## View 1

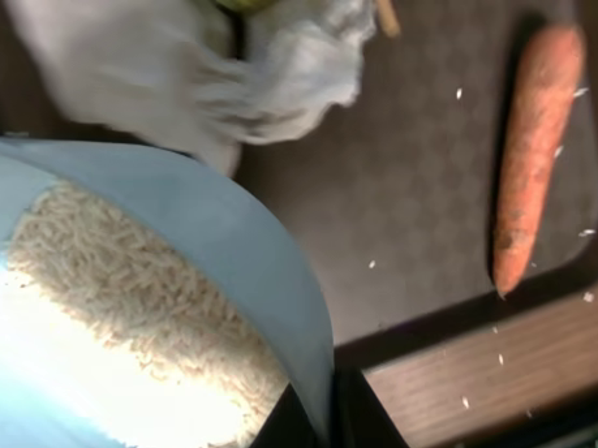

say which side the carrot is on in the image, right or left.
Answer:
Right.
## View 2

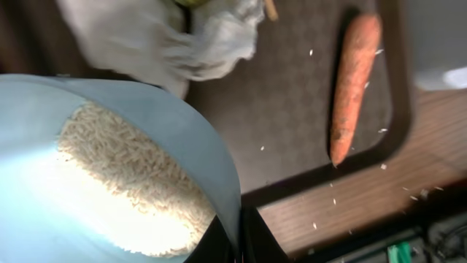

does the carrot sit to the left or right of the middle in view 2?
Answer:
Right.
